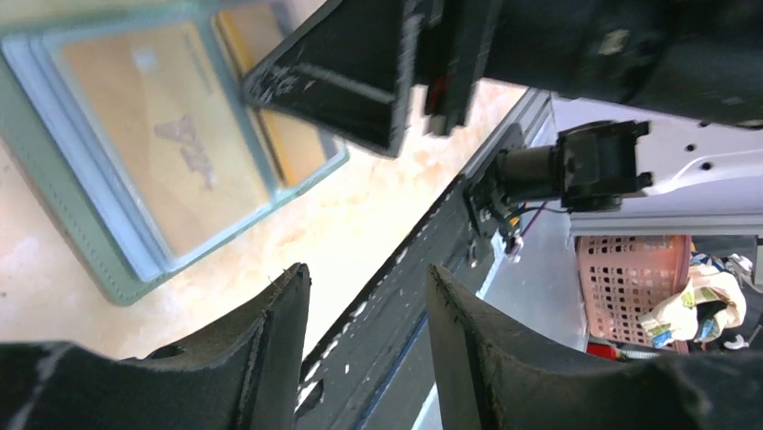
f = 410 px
Query: What is the projected distance from the fingertips to the gold credit card at (246, 25) along the approach direction? Round it. Answer in a sentence.
Result: That'd be 0.12 m.
Query: State whether the gold credit card at (246, 25) appears left or right of the gripper. Tell me briefly.
Result: Left, as far as I can tell.
